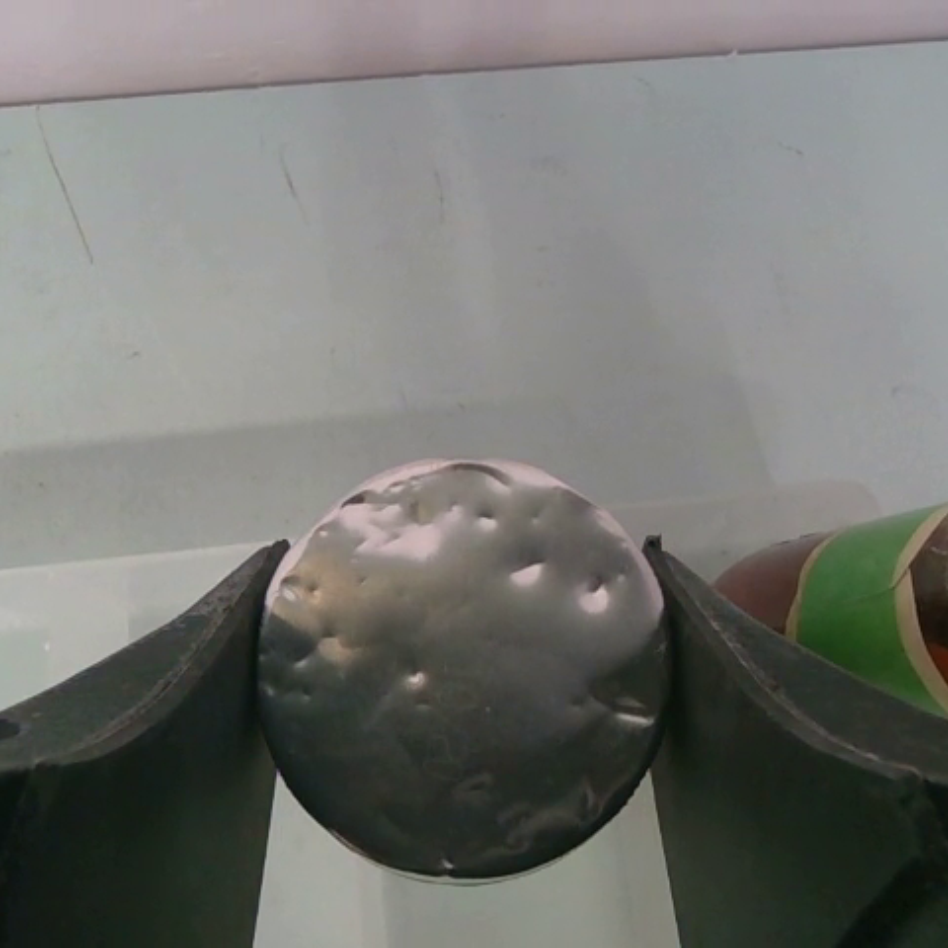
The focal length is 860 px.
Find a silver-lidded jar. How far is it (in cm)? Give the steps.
Position in the image: (467, 636)
Edges: (464, 461), (464, 879)
Span in the image = 879 - 461 = 418 px
Real span ~ 5.4 cm
Distance = focal length * real span / span in the image = 860 * 5.4 / 418 = 11.1 cm
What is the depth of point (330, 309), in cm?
30.5
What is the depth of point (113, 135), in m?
0.325
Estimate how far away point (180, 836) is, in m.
0.087
